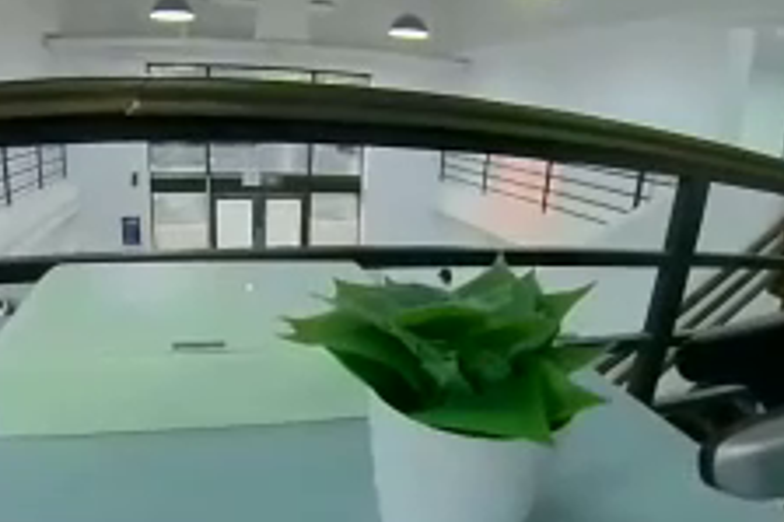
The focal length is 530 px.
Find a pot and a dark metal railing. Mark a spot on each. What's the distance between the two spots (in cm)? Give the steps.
Pot: pixel (456, 481), depth ≈ 23.5 cm
Dark metal railing: pixel (309, 120), depth ≈ 63.7 cm
Gap across the image ≈ 35.8 cm
Depth gap = 63.7 - 23.5 = 40.2 cm
Distance = √(gap across the image² + depth gap²) = √(35.8² + 40.2²) = 53.8 cm
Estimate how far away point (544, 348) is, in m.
0.24
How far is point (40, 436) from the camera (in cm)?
33.7
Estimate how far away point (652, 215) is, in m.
2.62
